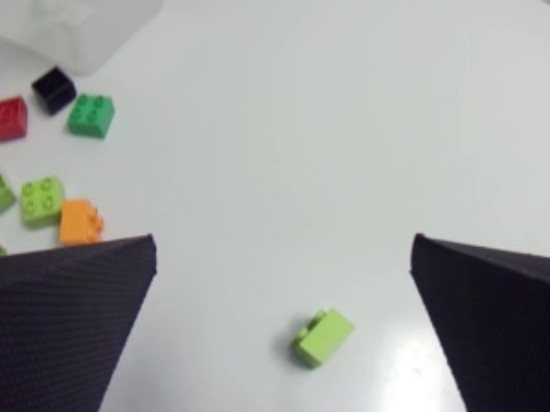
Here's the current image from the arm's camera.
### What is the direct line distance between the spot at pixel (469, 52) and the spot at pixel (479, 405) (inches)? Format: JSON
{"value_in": 17.9}

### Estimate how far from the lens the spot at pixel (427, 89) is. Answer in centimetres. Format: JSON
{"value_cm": 38.9}

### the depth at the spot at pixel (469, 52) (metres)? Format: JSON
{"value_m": 0.426}

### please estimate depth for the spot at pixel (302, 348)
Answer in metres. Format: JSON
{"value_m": 0.238}

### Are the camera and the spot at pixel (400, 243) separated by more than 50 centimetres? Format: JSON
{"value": false}

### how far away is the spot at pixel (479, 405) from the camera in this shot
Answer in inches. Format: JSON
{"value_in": 2.9}

